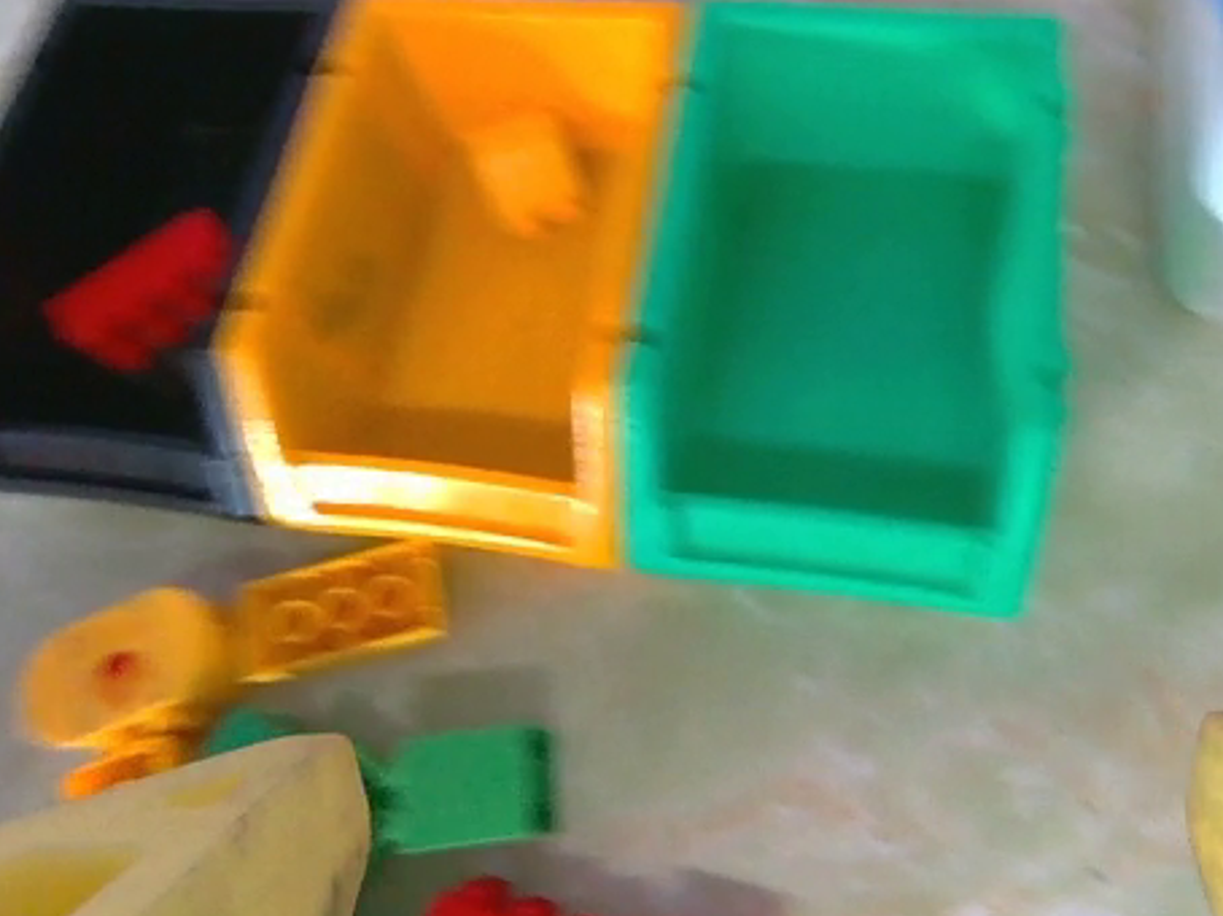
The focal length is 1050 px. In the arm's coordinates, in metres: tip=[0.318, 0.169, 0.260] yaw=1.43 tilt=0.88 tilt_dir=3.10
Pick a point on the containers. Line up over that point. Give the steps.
Containers: at (831, 529)
Going straight down, the gripper lands at: (876, 831)
Offset right in the picture ≈ -0.006 m
Offset up in the picture ≈ 0.081 m
Picture right, in the arm's axes = (cos(yaw), sin(yaw)) = (cos(1.43), sin(1.43)) = (0.140, 0.990)
Picture up, in the arm's axes = (-sin(yaw), cos(yaw)) = (-0.990, 0.140)
Move = offset right × picture right + offset up × picture up = -0.006 × (0.140, 0.990) + 0.081 × (-0.990, 0.140) = (-0.081, 0.005) m
Target = tip + move = (0.318, 0.169) + (-0.081, 0.005) = (0.237, 0.174) m
Length of the move = √((-0.081)² + 0.005²) = 0.081 m
Lined up before the move (within 0.02 m)? 0.081 ≥ 0.02, so no
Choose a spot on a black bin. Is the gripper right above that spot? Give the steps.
Black bin: at (90, 459)
Going straight down, the gripper lands at: (876, 831)
Offset right in the picture ≈ -0.255 m
Offset up in the picture ≈ 0.117 m
Picture right, in the arm's axes = (cos(yaw), sin(yaw)) = (cos(1.43), sin(1.43)) = (0.140, 0.990)
Picture up, in the arm's axes = (-sin(yaw), cos(yaw)) = (-0.990, 0.140)
Move = offset right × picture right + offset up × picture up = -0.255 × (0.140, 0.990) + 0.117 × (-0.990, 0.140) = (-0.152, -0.236) m
Target = tip + move = (0.318, 0.169) + (-0.152, -0.236) = (0.166, -0.067) m
Length of the move = √((-0.152)² + (-0.236)²) = 0.281 m
Lined up (within 0.02 m)? 0.281 ≥ 0.02, so no
